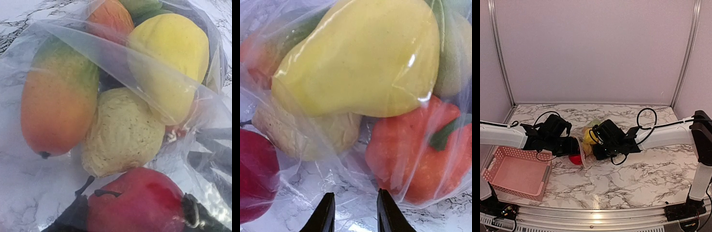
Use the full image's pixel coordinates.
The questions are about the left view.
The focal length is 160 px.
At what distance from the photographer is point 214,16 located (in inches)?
12.78

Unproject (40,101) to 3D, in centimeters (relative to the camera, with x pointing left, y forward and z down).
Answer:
(5.8, 11.5, -1.1)

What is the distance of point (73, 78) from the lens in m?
0.119

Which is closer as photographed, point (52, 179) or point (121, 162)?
point (121, 162)

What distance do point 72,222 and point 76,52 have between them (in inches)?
4.68

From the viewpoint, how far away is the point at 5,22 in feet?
0.468

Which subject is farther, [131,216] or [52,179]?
[52,179]

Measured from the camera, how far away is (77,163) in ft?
0.519

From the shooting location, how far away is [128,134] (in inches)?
4.63

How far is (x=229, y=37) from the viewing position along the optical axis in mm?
340

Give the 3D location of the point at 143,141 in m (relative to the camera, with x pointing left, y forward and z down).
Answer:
(-0.020, 0.120, 0.019)

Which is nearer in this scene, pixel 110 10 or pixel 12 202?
pixel 12 202

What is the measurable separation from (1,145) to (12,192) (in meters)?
0.047

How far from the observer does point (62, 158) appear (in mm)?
153

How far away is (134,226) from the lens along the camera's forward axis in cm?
7.1

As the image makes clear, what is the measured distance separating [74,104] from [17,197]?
0.112 meters
